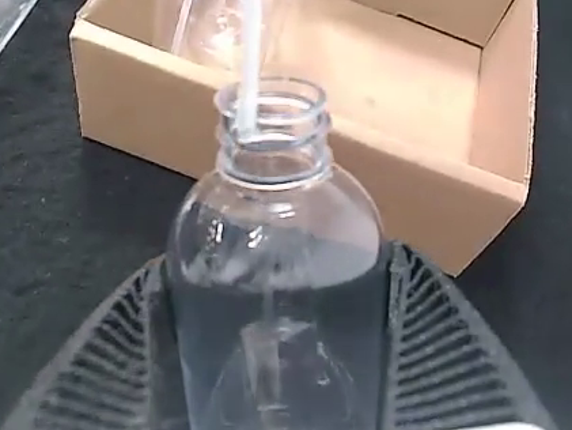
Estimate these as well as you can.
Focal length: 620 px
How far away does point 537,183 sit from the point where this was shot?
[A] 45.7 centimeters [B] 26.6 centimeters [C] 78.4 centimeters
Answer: [B]
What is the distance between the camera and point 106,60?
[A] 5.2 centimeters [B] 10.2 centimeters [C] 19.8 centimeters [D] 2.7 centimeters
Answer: [C]
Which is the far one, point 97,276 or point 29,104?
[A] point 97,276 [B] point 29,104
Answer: [B]
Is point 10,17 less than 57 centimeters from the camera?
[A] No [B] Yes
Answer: [B]
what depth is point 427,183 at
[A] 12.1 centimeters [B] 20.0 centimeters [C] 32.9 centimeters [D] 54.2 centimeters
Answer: [B]
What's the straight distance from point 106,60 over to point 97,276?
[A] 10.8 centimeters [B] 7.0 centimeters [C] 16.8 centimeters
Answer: [B]
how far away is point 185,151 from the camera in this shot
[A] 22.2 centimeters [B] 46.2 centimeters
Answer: [A]
